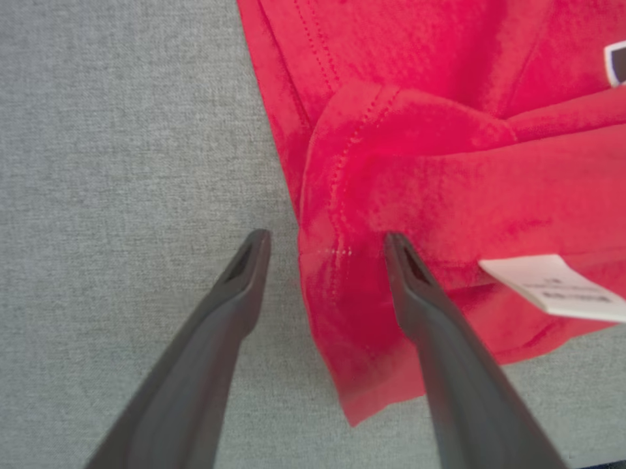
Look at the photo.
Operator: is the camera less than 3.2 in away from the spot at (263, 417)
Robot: nope
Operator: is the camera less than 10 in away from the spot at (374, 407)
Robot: yep
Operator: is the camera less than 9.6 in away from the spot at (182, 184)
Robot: yep
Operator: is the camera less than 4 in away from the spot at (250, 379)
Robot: nope
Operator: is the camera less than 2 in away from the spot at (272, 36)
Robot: nope
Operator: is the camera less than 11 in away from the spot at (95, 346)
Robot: yep
